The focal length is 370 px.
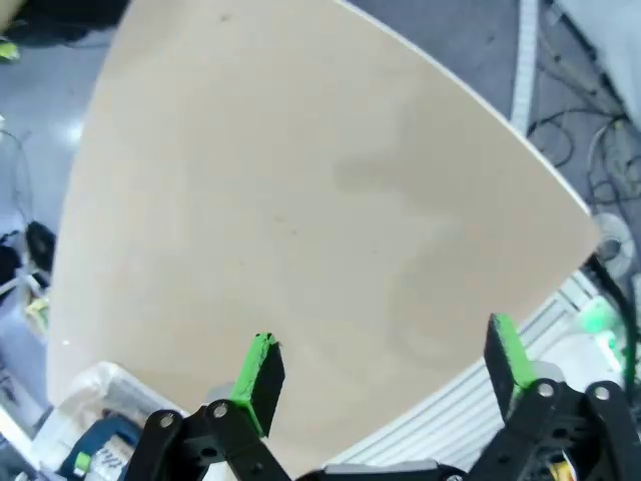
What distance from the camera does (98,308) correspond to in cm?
53.0

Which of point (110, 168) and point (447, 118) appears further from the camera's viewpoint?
point (110, 168)

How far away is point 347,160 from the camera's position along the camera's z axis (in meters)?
0.342

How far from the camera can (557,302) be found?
0.461 meters

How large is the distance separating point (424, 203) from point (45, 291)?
2296 millimetres

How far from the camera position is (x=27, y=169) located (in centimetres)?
177.8

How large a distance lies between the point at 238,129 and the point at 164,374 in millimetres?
396

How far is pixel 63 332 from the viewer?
603 millimetres

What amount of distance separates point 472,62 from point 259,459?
112.1 centimetres

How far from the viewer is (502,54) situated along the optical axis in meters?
0.856

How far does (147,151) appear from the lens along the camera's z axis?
1.326ft

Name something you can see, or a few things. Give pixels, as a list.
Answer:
- bag (85, 426)

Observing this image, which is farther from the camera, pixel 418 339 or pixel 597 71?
pixel 597 71

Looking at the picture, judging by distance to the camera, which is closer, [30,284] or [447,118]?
[447,118]

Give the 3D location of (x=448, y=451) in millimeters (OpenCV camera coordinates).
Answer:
(231, 347, 542)

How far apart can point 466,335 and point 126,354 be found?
520 mm

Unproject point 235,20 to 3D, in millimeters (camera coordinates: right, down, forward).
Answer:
(-83, -242, 324)

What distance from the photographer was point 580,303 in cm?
45.0
